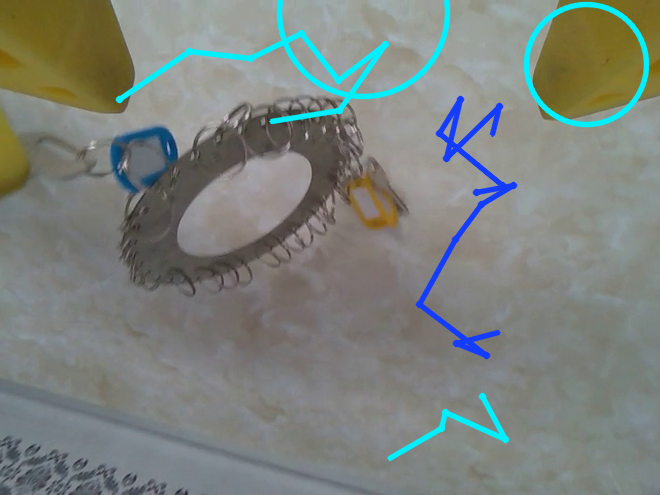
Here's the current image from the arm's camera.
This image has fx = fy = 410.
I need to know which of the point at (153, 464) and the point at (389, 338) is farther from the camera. the point at (153, 464)
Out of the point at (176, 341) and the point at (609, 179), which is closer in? the point at (609, 179)
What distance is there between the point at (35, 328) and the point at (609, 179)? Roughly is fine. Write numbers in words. five hundred fifty-eight millimetres
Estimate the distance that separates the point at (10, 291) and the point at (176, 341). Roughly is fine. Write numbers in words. one hundred ninety-three millimetres
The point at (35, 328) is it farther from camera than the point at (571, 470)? yes
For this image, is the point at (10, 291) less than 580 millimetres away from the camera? yes
